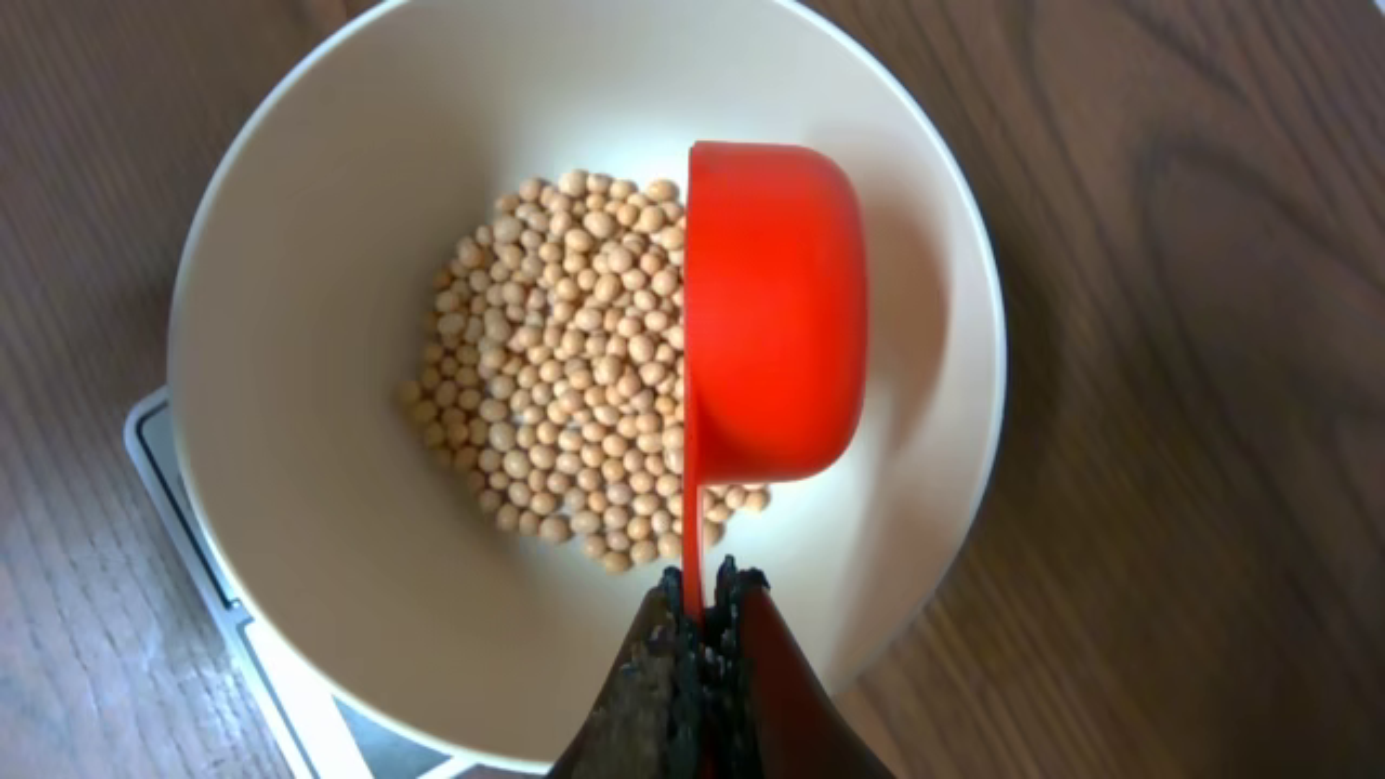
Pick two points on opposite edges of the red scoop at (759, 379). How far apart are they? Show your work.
Physical size ≈ 2.9 cm
Edges: (683, 379), (861, 381)
Size in the image = √((861 − 683)² + (381 − 379)²) = 178 px
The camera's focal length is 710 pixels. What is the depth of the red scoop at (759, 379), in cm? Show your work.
Depth = focal length × physical size ÷ size in the image = 710 × 2.9 ÷ 178 = 11.6 cm
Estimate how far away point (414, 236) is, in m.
0.188
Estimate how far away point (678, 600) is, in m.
0.089
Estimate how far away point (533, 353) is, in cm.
19.8
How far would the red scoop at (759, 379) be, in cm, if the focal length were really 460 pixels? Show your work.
Depth = focal length × physical size ÷ size in the image = 460 × 2.9 ÷ 178 = 7.5 cm
